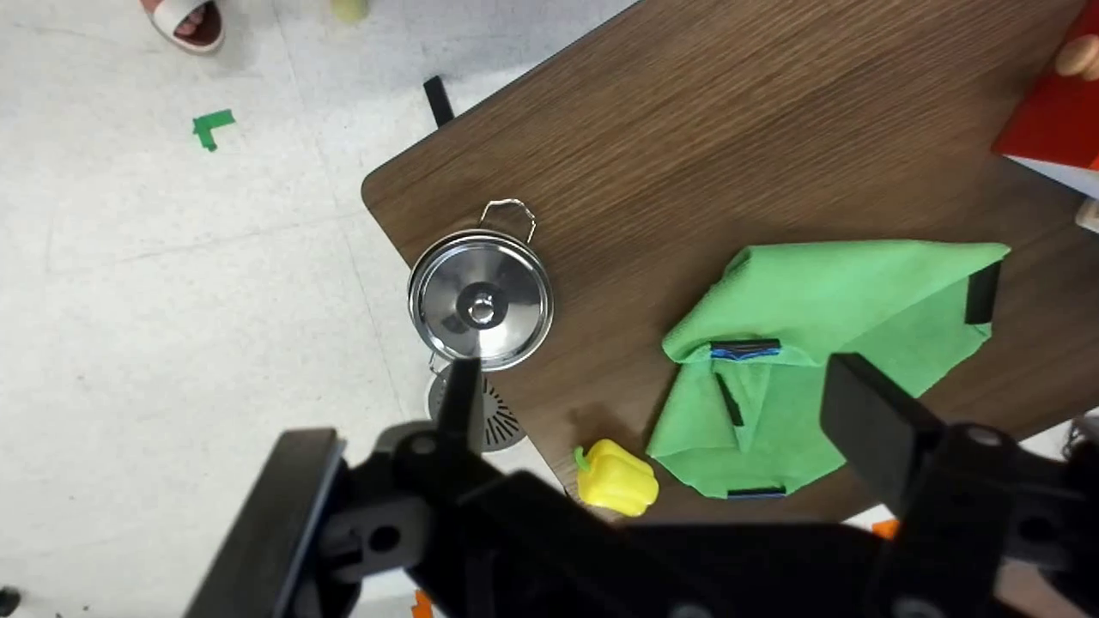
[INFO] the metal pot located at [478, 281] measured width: 9.1 centimetres.
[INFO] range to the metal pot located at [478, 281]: 40.6 centimetres.
